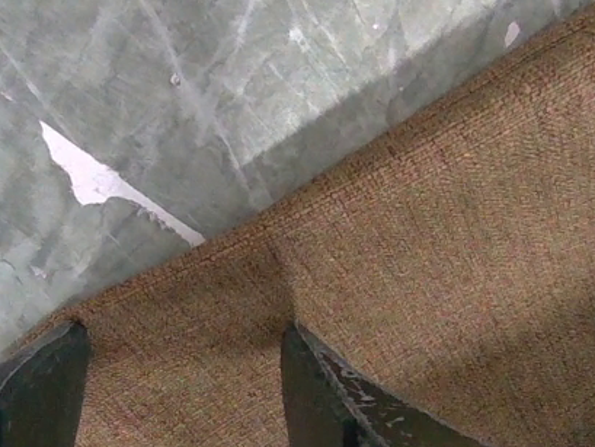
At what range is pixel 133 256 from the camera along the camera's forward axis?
14.2 cm

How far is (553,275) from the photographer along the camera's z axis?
0.165 m

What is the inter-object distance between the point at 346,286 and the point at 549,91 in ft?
0.191

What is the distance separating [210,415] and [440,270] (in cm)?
6.8

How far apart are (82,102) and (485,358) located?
12.0 cm

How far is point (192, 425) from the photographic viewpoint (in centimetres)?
15.9

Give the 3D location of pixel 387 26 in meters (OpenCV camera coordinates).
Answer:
(0.018, -0.041, 0.138)

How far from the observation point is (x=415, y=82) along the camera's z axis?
0.145 metres

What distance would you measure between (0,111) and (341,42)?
0.072 m

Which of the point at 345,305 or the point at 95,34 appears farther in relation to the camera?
the point at 345,305

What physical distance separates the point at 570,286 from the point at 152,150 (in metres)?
0.109

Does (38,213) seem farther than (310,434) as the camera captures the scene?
Yes

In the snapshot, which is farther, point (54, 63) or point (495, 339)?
point (495, 339)

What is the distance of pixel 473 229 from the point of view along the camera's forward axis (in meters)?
0.152

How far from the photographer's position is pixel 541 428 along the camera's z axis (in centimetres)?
18.6

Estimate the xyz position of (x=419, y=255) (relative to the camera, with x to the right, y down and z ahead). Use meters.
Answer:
(0.028, 0.008, 0.152)

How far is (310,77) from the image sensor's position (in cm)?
13.8

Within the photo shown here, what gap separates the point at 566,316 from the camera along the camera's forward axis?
17.2 cm

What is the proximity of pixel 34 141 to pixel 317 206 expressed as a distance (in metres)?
0.062

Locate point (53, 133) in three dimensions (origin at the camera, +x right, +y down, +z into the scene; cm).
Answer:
(-5.1, -1.9, 12.7)

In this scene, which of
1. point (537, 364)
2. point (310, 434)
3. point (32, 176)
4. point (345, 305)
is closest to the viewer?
point (310, 434)

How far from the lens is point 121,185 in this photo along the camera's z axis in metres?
0.135

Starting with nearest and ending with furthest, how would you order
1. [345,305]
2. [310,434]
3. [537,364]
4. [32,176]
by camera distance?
[310,434] → [32,176] → [345,305] → [537,364]
